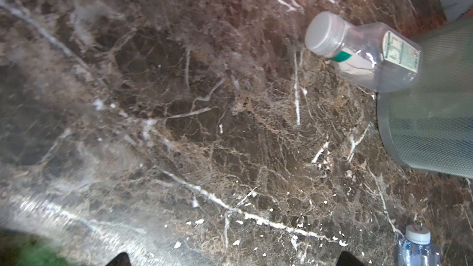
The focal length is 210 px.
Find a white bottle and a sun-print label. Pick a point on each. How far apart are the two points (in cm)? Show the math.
White bottle: at (375, 58), depth ≈ 24.3 cm
Sun-print label: at (400, 52), depth ≈ 25.4 cm
Offset across the image ≈ 3.9 cm
Depth offset = 25.4 - 24.3 = 1.1 cm
Total distance = √(offset across the image² + depth offset²) = √(3.9² + 1.1²) = 4.1 cm
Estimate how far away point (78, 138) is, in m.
0.175
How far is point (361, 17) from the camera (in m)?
0.309
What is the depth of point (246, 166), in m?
0.244
